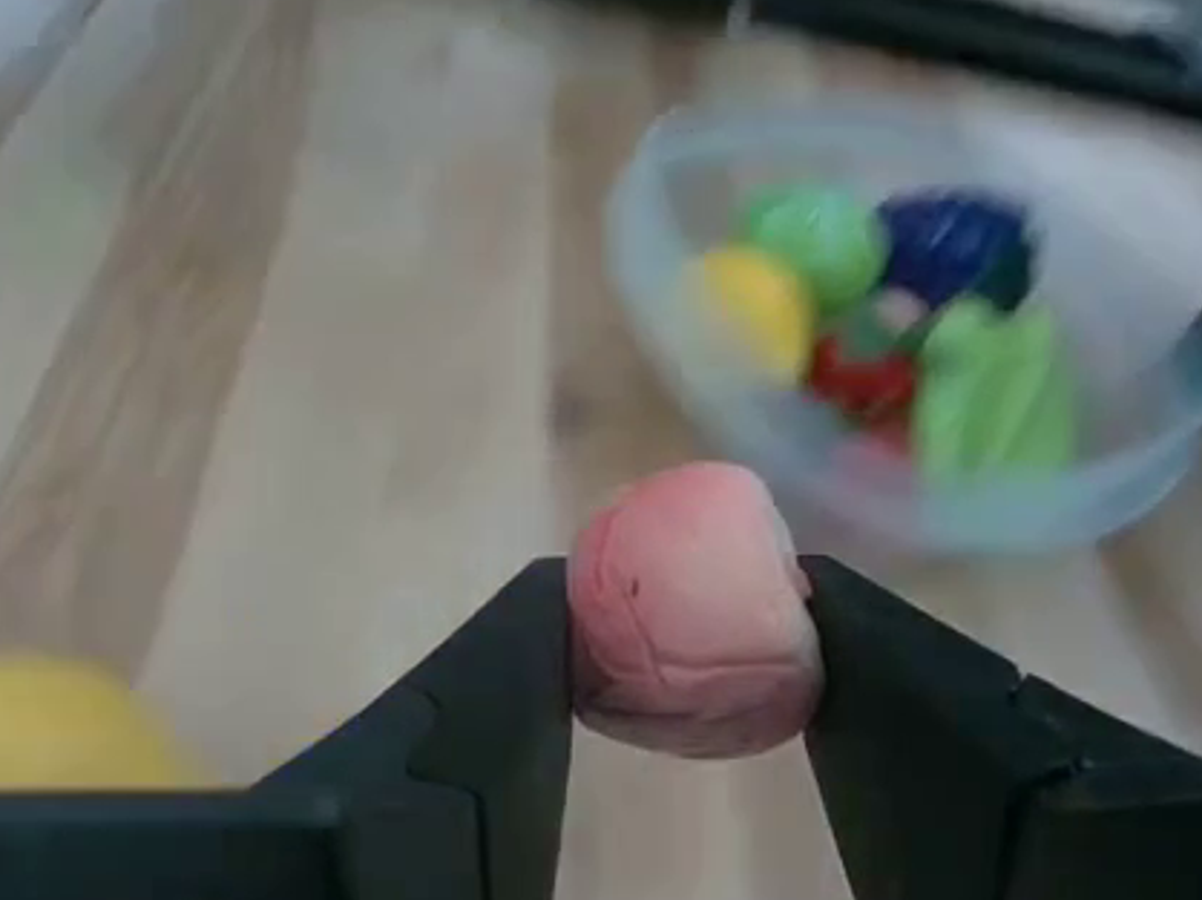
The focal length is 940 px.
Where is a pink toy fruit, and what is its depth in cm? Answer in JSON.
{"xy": [694, 613], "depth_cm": 9.3}
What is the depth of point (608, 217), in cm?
34.3
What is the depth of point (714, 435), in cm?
28.4
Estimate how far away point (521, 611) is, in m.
0.089
